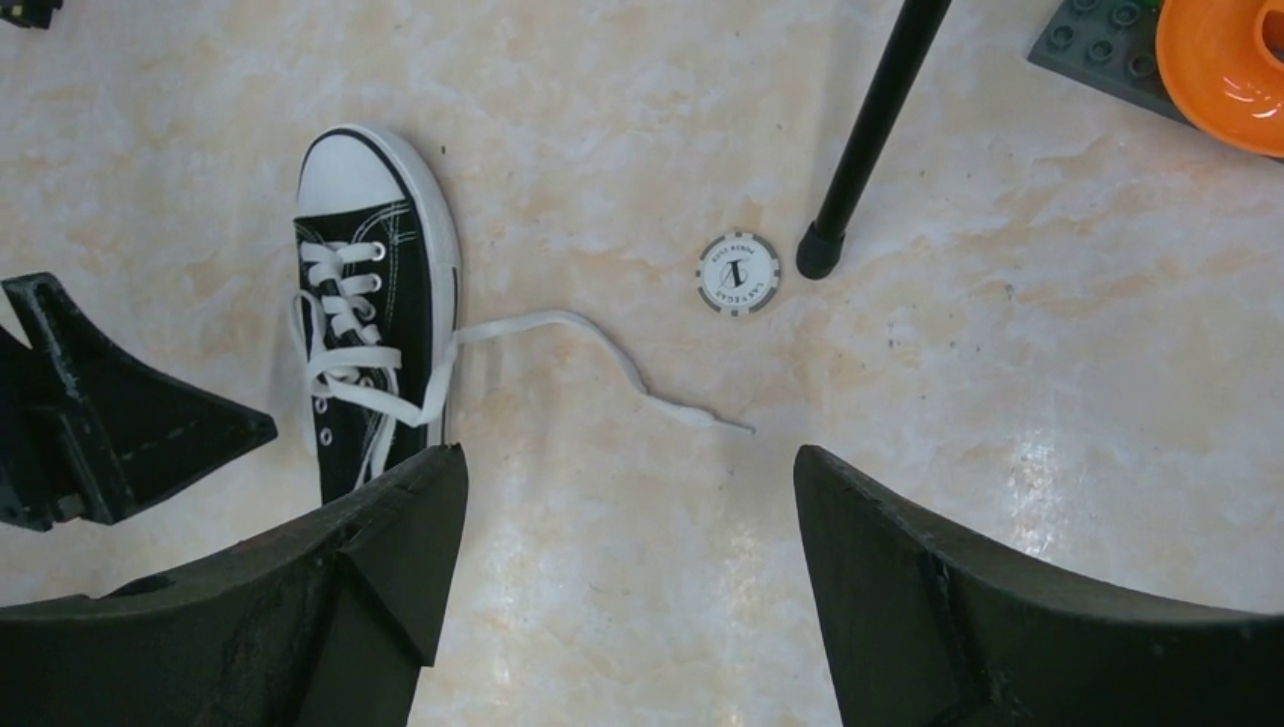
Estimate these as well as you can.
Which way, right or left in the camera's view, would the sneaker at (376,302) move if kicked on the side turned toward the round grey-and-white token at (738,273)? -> left
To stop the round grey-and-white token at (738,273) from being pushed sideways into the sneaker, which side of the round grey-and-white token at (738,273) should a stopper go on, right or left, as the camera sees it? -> left
